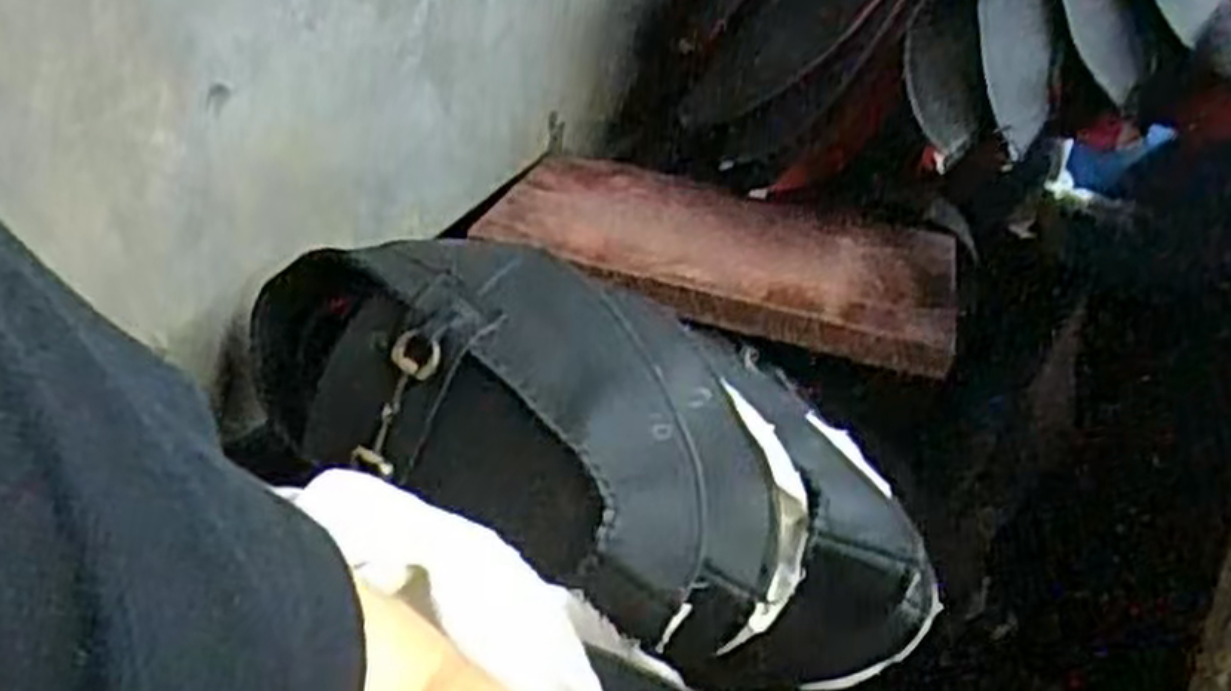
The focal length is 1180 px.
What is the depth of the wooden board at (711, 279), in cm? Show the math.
Edges: (483, 214), (958, 317)
True size ≈ 30.0 cm
Size in the image = √((958 − 483)² + (317 − 214)²) = 486 px
Depth = focal length × true size / size in the image = 1180 × 30.0 / 486 = 72.8 cm
